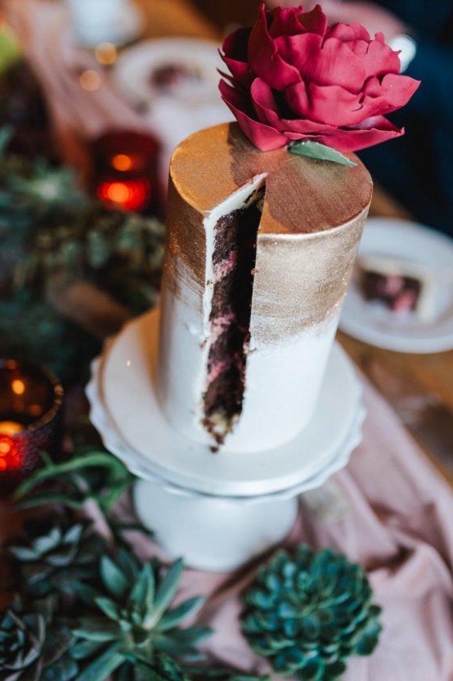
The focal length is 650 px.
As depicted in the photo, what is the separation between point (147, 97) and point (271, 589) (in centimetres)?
85

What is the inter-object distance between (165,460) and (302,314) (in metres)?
0.16

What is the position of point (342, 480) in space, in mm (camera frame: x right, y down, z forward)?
(115, 139, 654)

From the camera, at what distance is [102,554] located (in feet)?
1.74

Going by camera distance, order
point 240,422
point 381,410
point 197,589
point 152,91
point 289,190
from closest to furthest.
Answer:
point 289,190 → point 240,422 → point 197,589 → point 381,410 → point 152,91

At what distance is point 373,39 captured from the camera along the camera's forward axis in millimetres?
386

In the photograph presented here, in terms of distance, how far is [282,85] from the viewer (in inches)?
15.4

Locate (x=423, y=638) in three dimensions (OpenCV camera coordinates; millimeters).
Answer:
(164, 247, 550)

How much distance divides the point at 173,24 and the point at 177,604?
1272mm

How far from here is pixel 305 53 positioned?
0.38m

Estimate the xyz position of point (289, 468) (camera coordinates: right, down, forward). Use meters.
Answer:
(0.05, 0.10, 0.49)

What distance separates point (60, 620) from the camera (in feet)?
1.62

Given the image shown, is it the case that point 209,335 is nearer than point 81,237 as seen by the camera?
Yes

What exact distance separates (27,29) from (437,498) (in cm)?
116

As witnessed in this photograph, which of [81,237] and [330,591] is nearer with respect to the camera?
[330,591]

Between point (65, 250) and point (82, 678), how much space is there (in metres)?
0.44

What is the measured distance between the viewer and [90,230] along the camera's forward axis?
0.76 m

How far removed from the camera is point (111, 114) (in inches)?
43.0

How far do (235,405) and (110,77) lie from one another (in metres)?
0.89

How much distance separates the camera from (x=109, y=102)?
3.66 ft

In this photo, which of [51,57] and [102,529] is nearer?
[102,529]

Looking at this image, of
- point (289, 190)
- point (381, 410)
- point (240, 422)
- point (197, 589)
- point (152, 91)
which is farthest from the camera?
point (152, 91)

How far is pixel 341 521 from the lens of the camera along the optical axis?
62 cm
